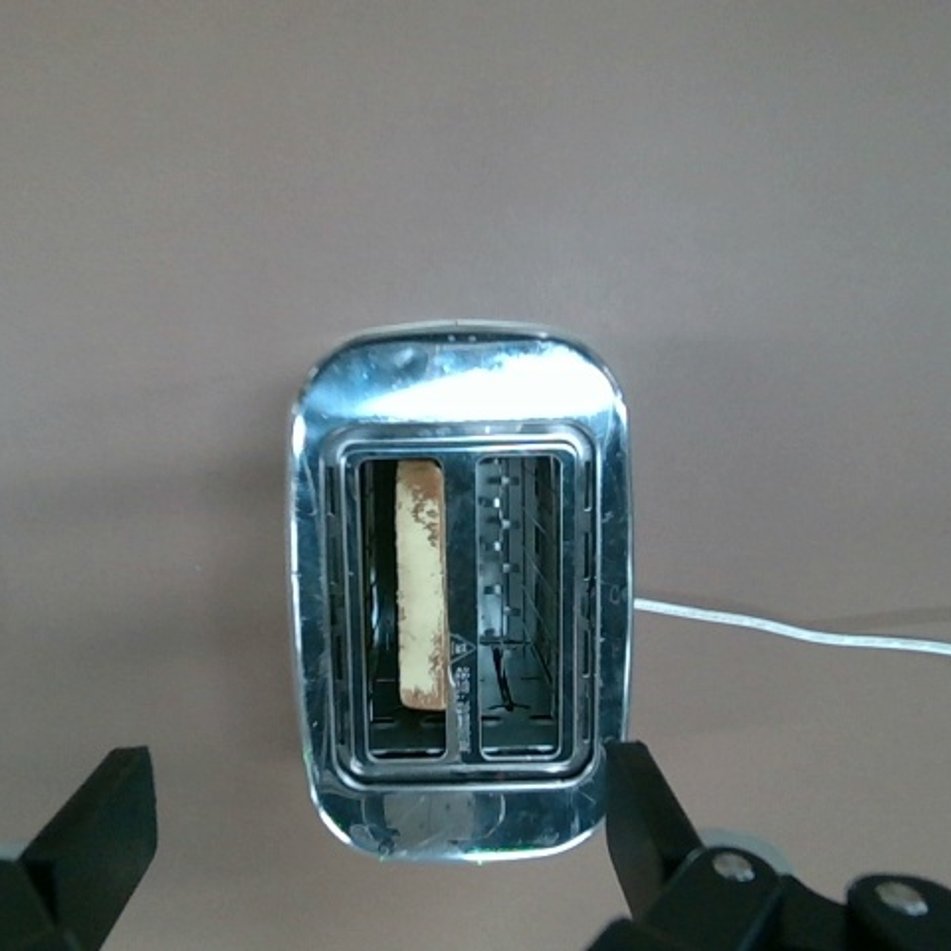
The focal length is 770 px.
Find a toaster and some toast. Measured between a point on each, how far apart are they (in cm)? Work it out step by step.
Toaster: at (460, 397), depth ≈ 32.9 cm
Toast: at (421, 587), depth ≈ 33.6 cm
Gap across the image ≈ 8.4 cm
Depth gap = 33.6 − 32.9 = 0.7 cm
Distance = √(gap across the image² + depth gap²) = √(8.4² + 0.7²) = 8.4 cm
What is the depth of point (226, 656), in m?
0.532
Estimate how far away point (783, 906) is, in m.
0.099
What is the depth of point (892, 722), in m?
0.535
